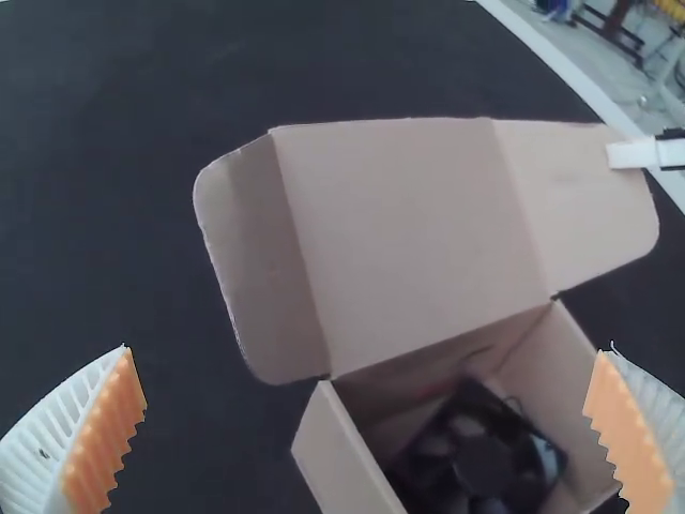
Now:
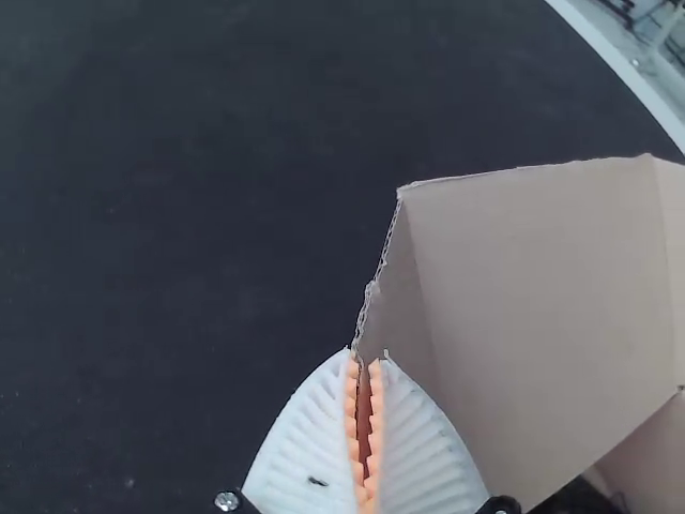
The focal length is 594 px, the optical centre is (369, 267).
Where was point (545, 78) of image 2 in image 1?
[495, 96]
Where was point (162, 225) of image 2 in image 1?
[159, 198]
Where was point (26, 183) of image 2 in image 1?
[60, 170]
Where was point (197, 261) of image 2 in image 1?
[183, 221]
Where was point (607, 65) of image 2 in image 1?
[565, 85]
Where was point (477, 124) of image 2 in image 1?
hidden
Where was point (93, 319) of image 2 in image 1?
[105, 256]
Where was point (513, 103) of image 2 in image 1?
[459, 115]
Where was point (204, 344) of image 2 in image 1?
[183, 273]
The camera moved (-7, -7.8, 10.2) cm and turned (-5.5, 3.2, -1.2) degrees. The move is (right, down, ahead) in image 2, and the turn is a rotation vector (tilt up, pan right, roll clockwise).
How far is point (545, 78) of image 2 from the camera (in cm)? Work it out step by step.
Match in image 1: (495, 96)
Lens distortion: too large to triangulate
Depth ≈ 62.4 cm
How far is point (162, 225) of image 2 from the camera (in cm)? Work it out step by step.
Match in image 1: (159, 198)
Lens distortion: too large to triangulate
Depth ≈ 33.1 cm
